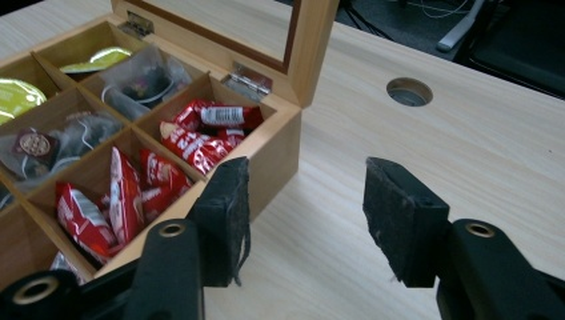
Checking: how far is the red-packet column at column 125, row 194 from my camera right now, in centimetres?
Somewhere near 15.8 cm.
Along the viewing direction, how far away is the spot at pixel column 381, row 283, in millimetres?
199 mm, roughly.
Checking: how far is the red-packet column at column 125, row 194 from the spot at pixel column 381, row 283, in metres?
0.173 m
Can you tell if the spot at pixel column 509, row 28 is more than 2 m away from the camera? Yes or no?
no
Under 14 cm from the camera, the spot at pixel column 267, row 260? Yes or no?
no
